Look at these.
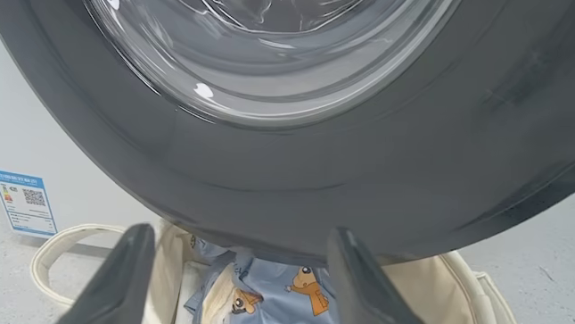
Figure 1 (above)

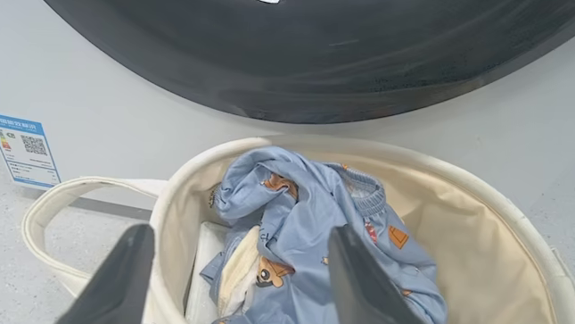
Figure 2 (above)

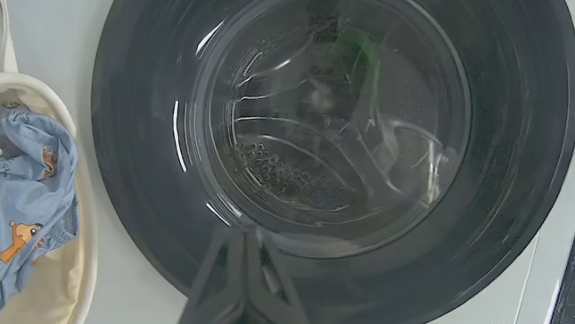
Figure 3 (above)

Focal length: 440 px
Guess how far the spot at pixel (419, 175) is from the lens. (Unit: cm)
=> 49.8 cm
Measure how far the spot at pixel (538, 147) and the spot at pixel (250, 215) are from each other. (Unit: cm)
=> 30.9 cm
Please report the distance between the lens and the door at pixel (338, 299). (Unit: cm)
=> 50.5 cm
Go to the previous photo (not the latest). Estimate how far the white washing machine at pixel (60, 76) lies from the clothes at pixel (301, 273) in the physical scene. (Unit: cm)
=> 31.0 cm
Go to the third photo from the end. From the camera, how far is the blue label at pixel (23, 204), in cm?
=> 57.5 cm
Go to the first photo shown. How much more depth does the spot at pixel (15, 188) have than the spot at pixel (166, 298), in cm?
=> 14.8 cm
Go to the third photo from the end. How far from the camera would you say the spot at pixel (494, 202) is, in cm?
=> 25.8 cm
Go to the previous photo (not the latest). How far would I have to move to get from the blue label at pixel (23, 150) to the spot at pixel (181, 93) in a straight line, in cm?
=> 27.2 cm
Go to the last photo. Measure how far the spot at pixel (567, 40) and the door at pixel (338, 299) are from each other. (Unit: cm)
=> 34.5 cm
